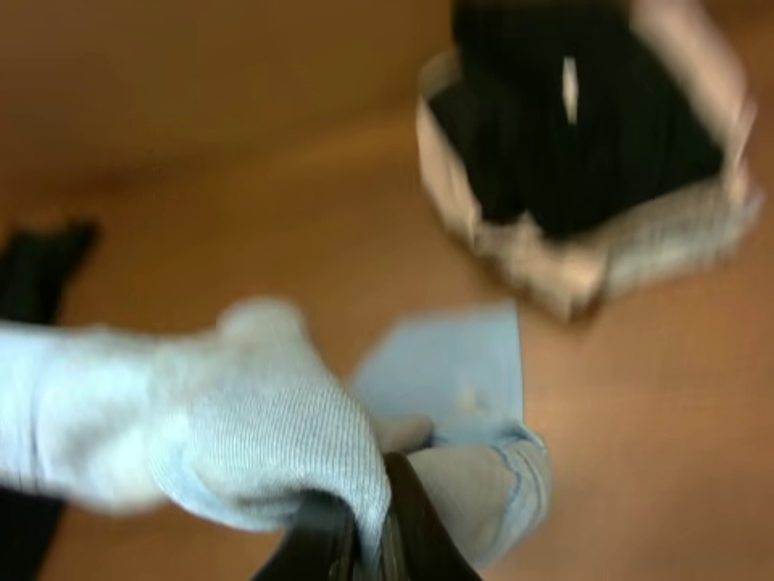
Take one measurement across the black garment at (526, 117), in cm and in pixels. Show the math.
Physical size ≈ 19.7 cm
Edge pixels: (456, 151), (654, 56)
Size in the image = √((654 - 456)² + (151 - 56)²) = 220 px
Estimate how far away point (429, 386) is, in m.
0.515
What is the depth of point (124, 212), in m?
0.735
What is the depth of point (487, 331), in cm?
51.9
